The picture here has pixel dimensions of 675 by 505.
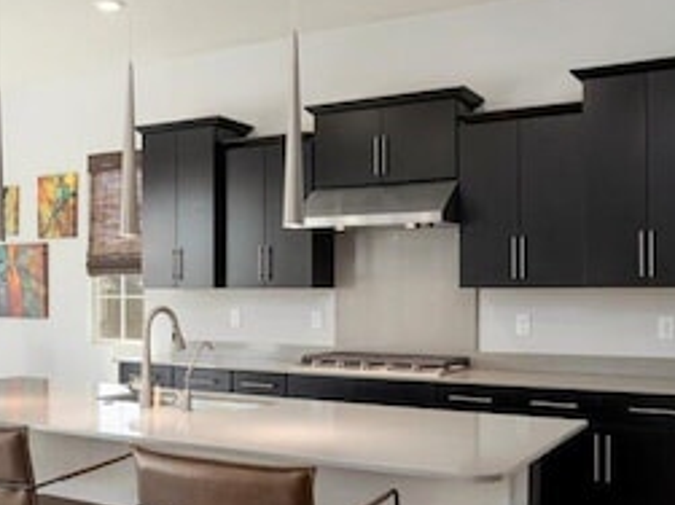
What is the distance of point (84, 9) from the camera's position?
539 centimetres

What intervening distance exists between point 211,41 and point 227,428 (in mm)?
3941

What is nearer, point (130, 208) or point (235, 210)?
point (130, 208)

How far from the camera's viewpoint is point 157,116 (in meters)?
6.74

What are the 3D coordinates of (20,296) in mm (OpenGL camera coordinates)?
(-2647, -370, -7245)

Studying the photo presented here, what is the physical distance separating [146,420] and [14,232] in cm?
490

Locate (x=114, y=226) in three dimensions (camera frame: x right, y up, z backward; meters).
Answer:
(-1.73, 0.19, -6.82)

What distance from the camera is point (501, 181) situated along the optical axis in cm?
492

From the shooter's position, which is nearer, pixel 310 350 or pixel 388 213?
pixel 388 213

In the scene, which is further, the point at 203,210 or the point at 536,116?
the point at 203,210

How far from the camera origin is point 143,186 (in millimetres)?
6241

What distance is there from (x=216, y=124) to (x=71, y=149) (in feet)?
5.81

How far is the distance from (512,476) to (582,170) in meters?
2.55

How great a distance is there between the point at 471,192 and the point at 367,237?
893mm

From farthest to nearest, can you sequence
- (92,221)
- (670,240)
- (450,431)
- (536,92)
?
1. (92,221)
2. (536,92)
3. (670,240)
4. (450,431)

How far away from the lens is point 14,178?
736 centimetres

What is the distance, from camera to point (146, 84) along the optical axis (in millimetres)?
6780

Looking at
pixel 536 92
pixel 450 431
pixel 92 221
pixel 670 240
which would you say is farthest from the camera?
pixel 92 221

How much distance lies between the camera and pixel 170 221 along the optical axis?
6.06m

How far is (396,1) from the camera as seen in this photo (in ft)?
17.8

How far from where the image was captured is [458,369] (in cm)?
516

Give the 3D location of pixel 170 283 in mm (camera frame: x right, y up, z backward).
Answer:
(-1144, -215, -6024)

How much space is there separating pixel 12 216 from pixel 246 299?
2464mm
